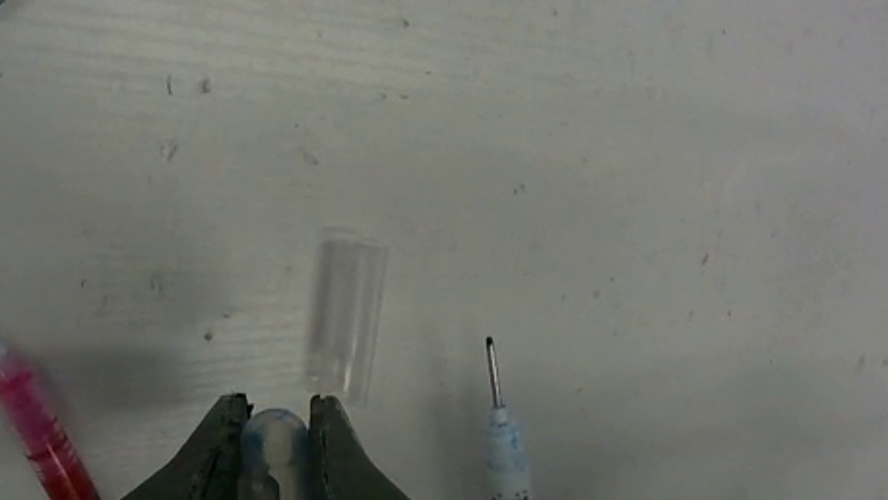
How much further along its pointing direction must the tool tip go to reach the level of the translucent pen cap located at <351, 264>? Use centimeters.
5.0
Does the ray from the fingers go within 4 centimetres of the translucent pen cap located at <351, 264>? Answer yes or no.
Yes
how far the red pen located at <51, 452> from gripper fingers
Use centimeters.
6.0
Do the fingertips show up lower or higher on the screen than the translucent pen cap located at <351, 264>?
Lower
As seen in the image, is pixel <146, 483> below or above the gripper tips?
Below
